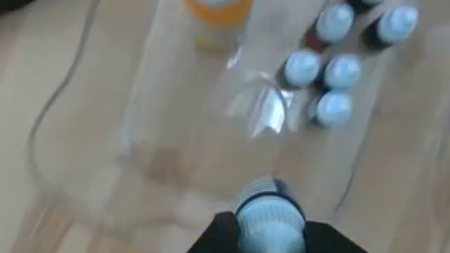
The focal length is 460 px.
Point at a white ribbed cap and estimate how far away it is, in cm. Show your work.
Position in the image: (338, 17)
Endpoints: (334, 4), (334, 42)
Size in pixels = 42 - 4 = 38 px
Real size ≈ 2.0 cm
Distance from the camera = focal length · real size / size in pixels = 460 · 2.0 / 38 = 24.2 cm
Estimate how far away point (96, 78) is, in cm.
27.8
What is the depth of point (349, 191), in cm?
28.6
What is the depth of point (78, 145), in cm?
28.0
